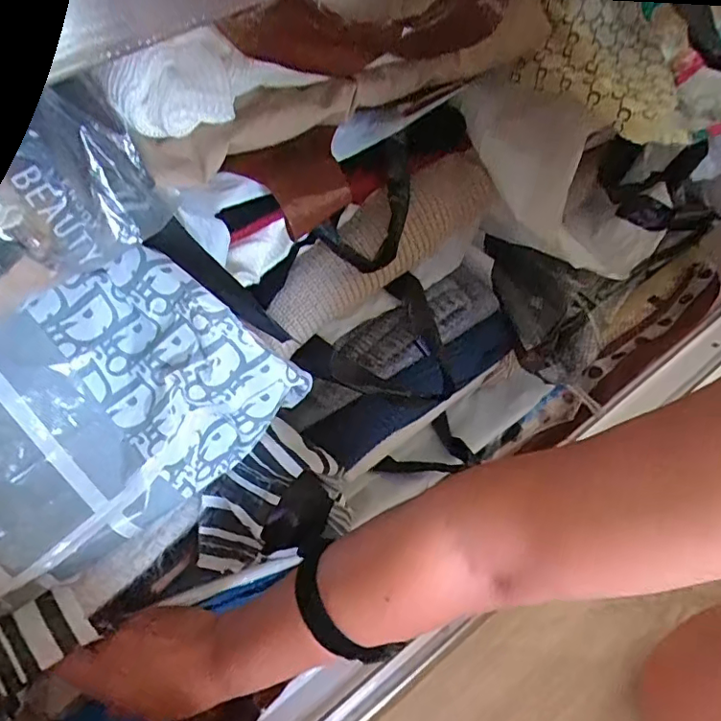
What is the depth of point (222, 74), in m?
0.271
